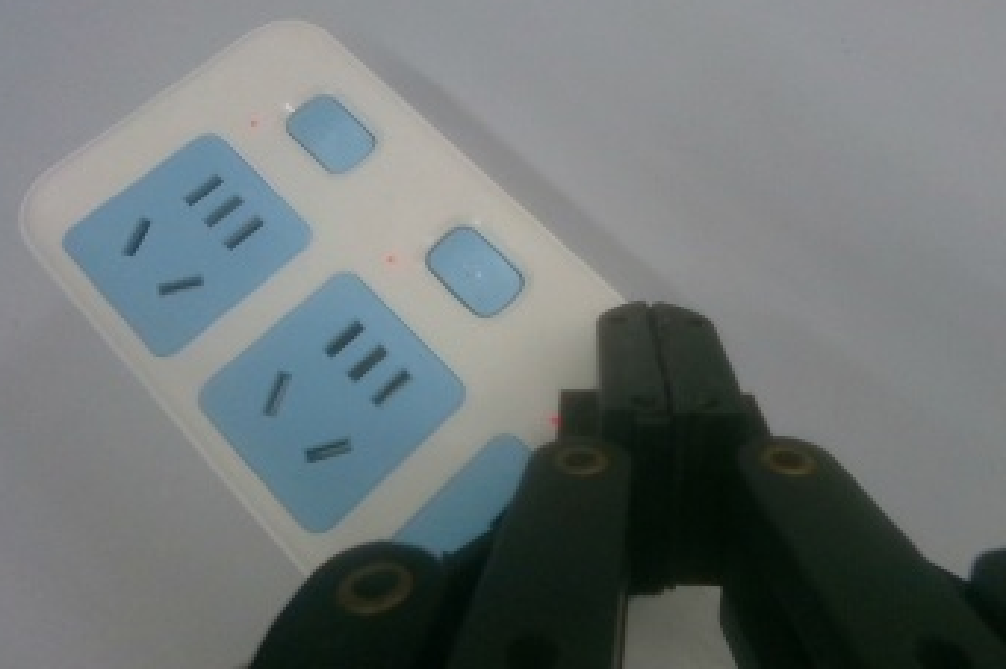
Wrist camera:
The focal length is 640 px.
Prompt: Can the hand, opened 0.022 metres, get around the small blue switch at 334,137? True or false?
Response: true

